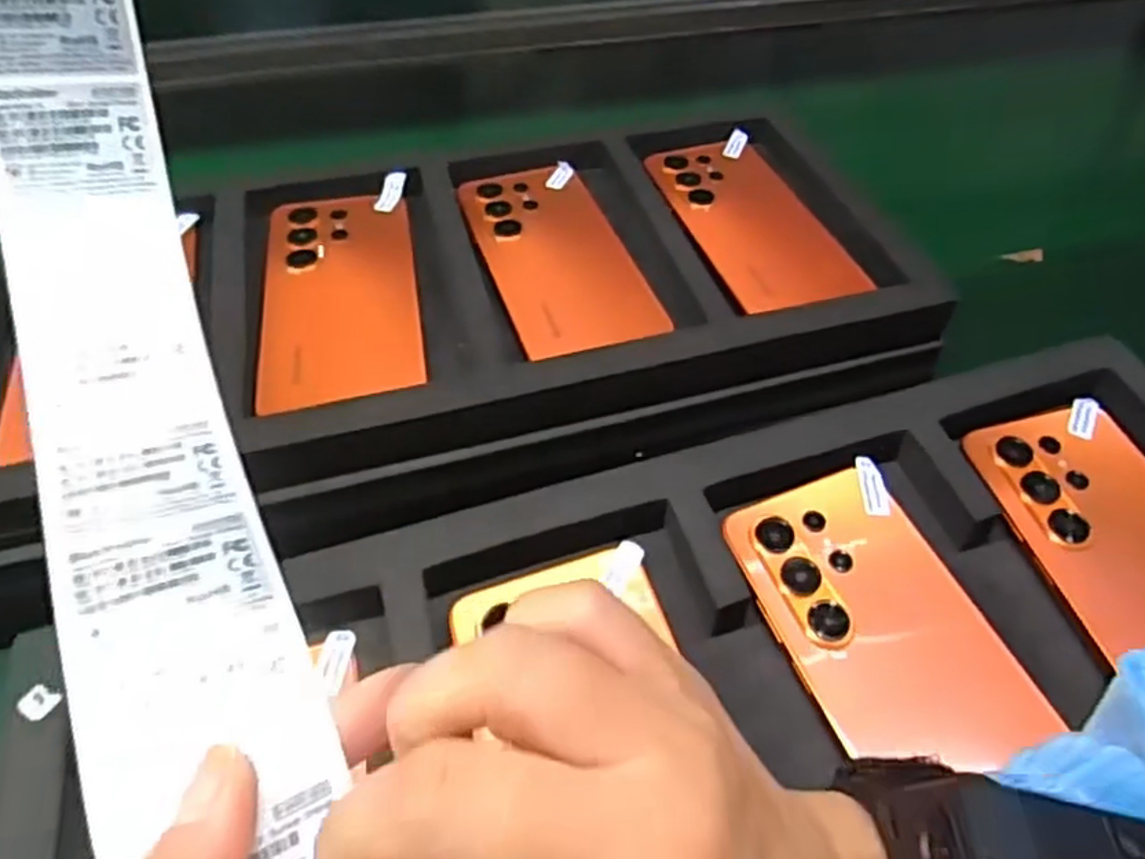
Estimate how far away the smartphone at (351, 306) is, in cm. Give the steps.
Edges: (341, 196), (340, 401)
Actual span parallel to the image plane ≈ 11.0 cm
Apparent span = √((341 - 340)² + (401 - 196)²) = 205 px
Focal length ≈ 830 px
Depth = focal length × actual span / apparent span = 830 × 11.0 / 205 = 44.5 cm
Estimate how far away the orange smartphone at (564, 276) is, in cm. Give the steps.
Edges: (522, 171), (603, 348)
Actual span parallel to the image plane ≈ 11.1 cm
Apparent span = √((603 - 522)² + (348 - 171)²) = 195 px
Depth = focal length × actual span / apparent span = 830 × 11.1 / 195 = 47.2 cm
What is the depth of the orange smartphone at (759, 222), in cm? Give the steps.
Edges: (645, 160), (873, 289)
Actual span parallel to the image plane ≈ 16.0 cm
Apparent span = √((873 - 645)² + (289 - 160)²) = 262 px
Depth = focal length × actual span / apparent span = 830 × 16.0 / 262 = 50.7 cm
